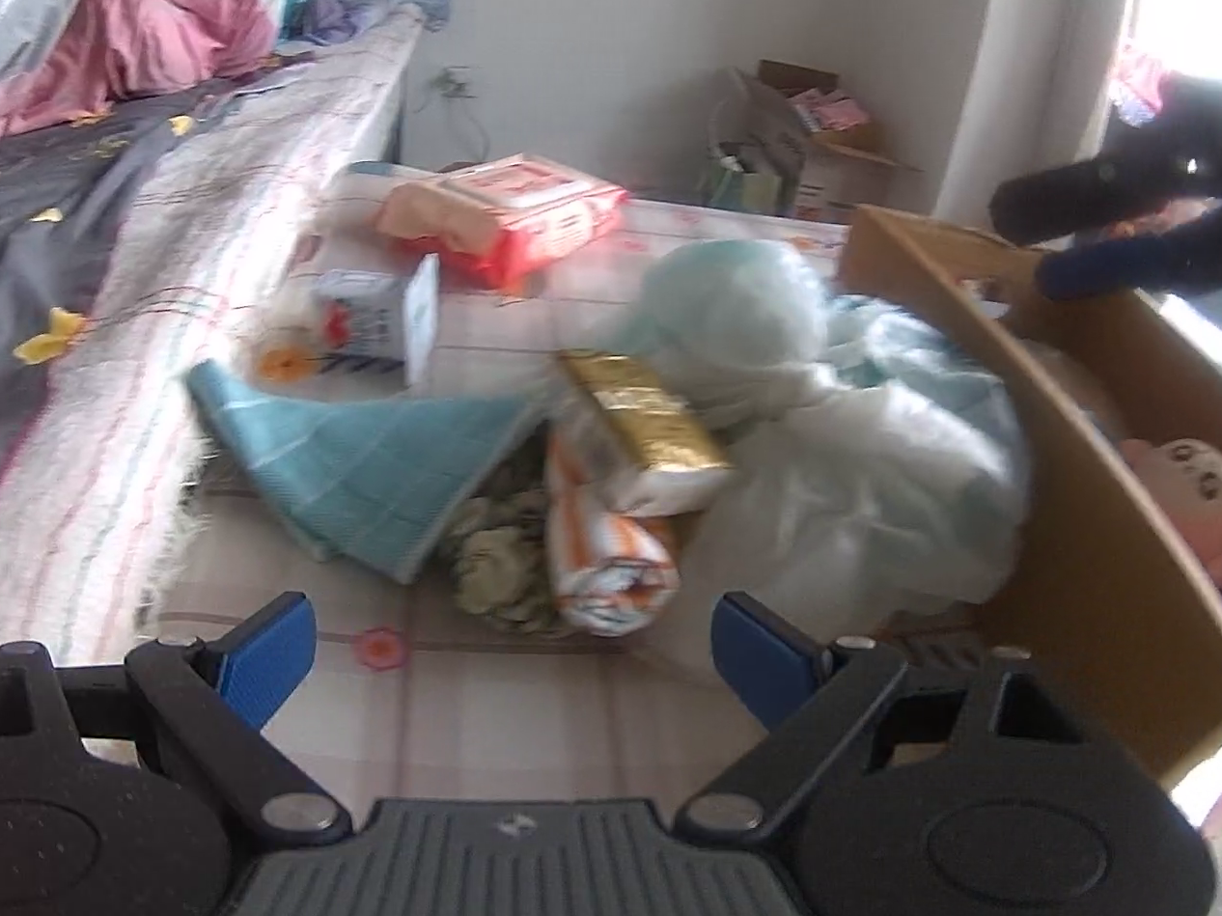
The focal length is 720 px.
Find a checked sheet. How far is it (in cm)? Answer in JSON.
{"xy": [508, 704], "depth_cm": 26.4}
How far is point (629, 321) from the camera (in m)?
0.38
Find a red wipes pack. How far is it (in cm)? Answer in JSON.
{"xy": [517, 216], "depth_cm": 50.1}
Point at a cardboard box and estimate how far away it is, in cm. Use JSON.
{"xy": [1087, 511], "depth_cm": 23.0}
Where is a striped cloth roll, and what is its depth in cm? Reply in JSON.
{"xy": [604, 569], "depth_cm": 24.9}
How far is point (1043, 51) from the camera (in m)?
1.21
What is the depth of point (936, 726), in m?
0.08
